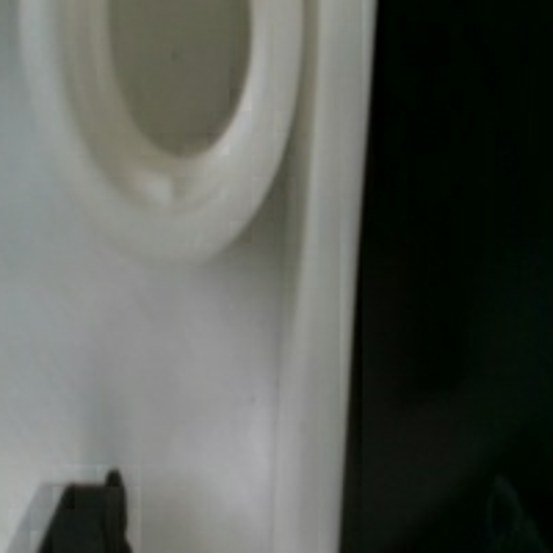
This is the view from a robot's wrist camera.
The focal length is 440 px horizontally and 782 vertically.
the point at (x=170, y=56) distance from lens: 7.4cm.
the point at (x=474, y=474) distance from the point at (x=474, y=432): 0.6cm.
the point at (x=474, y=432) z distance from camera: 8.5cm.
the point at (x=396, y=15) distance to camera: 7.8cm.
